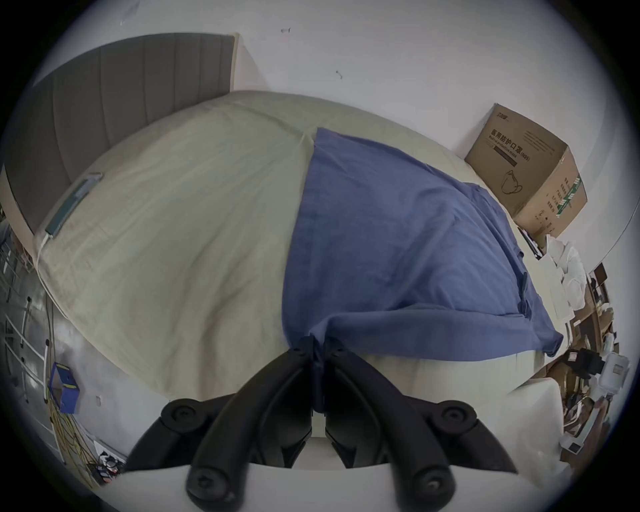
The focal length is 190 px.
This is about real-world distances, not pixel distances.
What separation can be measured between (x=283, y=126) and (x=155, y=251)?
0.386 meters

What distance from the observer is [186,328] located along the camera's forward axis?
0.109 meters

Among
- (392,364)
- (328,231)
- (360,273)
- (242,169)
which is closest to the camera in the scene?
(392,364)

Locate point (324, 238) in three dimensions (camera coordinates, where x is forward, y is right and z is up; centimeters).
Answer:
(19.1, 0.4, 1.9)

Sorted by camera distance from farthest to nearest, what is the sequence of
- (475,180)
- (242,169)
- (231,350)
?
(475,180) → (242,169) → (231,350)

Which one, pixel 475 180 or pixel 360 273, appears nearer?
pixel 360 273

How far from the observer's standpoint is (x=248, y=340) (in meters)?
0.120

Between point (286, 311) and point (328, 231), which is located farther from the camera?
point (328, 231)

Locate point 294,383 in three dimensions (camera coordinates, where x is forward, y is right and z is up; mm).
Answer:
(68, -11, -54)

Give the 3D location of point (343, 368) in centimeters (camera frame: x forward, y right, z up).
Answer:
(7.3, 1.0, -4.8)

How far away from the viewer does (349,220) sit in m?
0.213

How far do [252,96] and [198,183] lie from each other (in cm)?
72.9

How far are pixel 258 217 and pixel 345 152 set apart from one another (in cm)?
22.9

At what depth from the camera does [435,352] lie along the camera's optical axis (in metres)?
0.131

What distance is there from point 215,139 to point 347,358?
404 millimetres

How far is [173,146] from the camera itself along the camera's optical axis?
0.252m

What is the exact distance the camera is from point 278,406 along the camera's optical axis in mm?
55

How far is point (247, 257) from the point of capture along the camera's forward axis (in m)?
0.157

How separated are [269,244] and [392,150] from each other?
14.61 inches

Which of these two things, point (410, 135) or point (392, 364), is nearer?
point (392, 364)

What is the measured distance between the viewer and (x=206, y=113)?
391mm

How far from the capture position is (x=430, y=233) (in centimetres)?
23.2

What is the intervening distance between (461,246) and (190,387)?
35.7 cm
